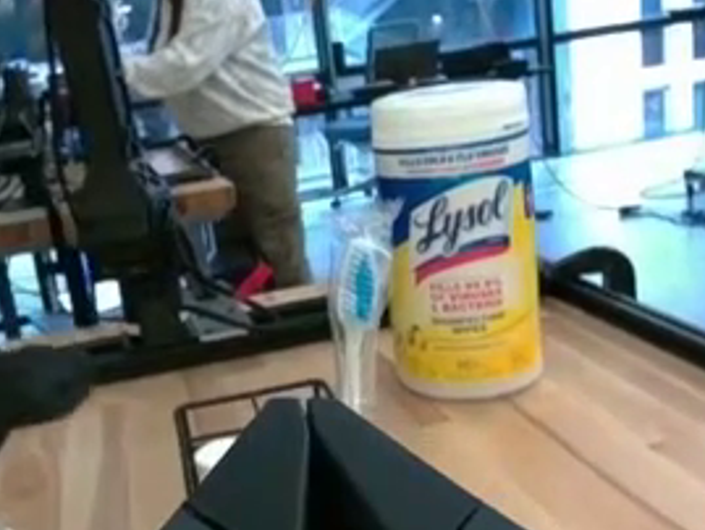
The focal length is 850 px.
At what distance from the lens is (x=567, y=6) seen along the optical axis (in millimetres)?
5150

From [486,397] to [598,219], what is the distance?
3.727 meters

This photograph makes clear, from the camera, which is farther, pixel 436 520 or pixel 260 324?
pixel 260 324

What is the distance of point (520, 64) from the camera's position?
5053mm

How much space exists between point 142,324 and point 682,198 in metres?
3.983

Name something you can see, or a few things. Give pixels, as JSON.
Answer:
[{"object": "person", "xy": [203, 43]}]

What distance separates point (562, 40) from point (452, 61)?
2.489 feet

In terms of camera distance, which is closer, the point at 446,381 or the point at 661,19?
the point at 446,381

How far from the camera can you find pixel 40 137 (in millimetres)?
1556

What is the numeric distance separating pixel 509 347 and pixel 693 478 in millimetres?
155

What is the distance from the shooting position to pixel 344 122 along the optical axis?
14.858 ft

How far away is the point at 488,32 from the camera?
510.0 cm

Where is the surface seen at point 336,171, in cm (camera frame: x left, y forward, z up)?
(10.0, 454.6, 48.7)

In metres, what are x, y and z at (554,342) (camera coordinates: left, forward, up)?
(-0.158, 0.709, -0.062)

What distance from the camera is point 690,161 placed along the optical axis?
490.2 cm

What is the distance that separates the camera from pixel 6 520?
50.9 cm

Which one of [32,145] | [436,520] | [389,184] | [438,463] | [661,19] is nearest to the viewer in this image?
[436,520]

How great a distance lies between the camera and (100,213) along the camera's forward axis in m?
0.685
